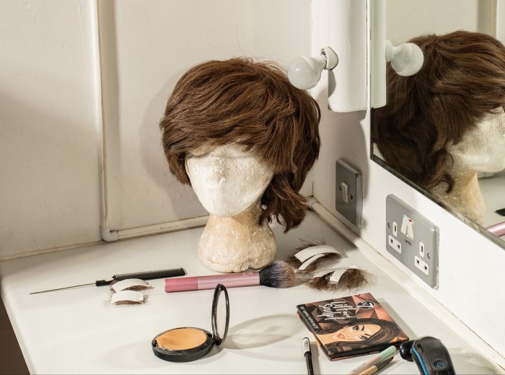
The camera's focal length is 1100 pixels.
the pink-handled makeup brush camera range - 1.57 m
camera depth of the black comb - 1.59 m
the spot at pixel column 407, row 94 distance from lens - 1.53 m
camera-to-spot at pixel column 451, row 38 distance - 1.44 m
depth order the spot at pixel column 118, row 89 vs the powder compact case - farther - the spot at pixel column 118, row 89
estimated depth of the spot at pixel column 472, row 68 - 1.41 m
